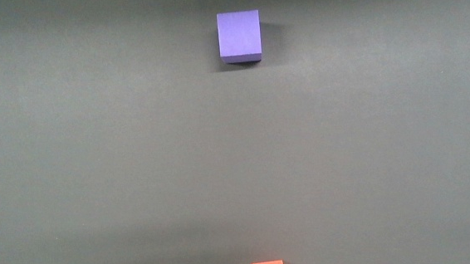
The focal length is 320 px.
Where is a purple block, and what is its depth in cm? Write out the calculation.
Position in the image: (238, 28)
Endpoints: (218, 38), (259, 35)
Apparent size = sqrt((259 - 218)^2 + (38 - 35)^2) = 41 px
Physical size ≈ 6.1 cm
Distance from the camera = focal length * physical size / apparent size = 320 * 6.1 / 41 = 47.6 cm
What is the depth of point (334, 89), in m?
0.531
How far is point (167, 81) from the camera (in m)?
0.533
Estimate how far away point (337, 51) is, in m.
0.520
